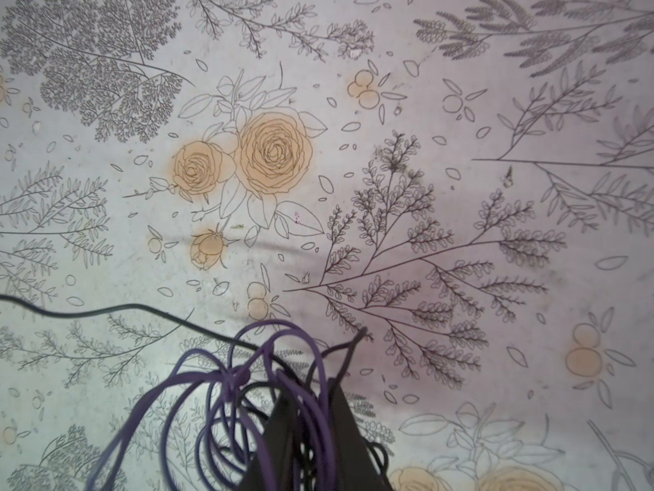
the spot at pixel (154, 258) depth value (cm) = 14.0
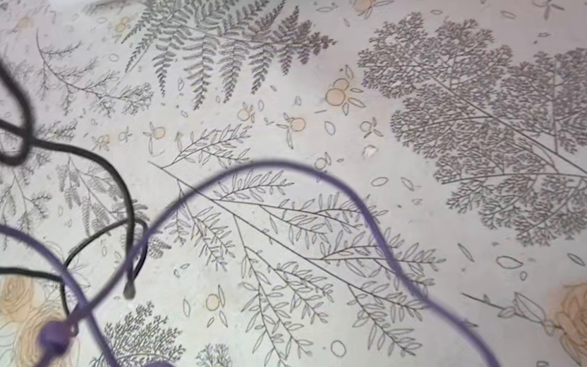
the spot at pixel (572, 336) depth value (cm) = 18.9
